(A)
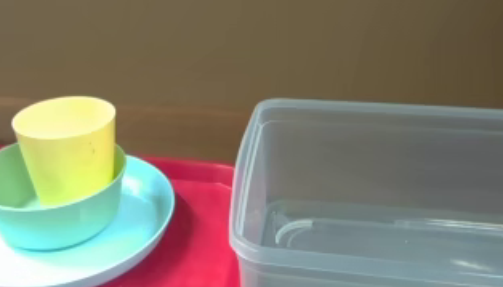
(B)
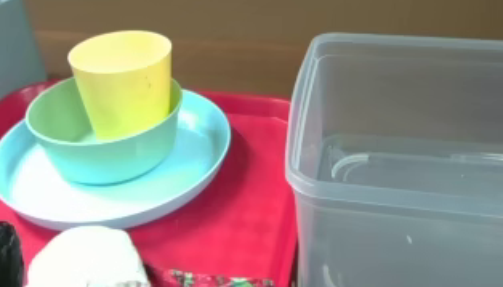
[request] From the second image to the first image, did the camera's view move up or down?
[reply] up
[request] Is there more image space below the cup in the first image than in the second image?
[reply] no
